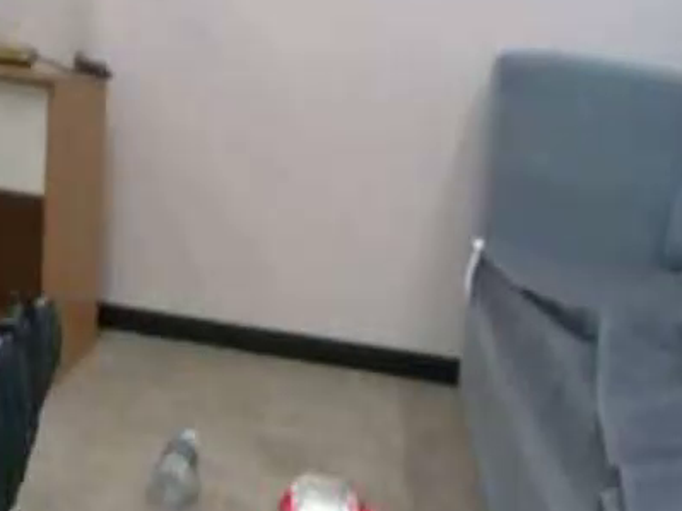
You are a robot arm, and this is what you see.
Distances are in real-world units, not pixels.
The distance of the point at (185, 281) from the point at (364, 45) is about 0.57 m.
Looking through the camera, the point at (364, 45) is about 1.86 m away.
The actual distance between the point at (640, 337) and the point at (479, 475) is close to 0.60 m.
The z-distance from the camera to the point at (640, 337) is 0.84 m.
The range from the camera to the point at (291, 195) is 1.90 m.
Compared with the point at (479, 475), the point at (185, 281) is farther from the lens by 0.52 m.
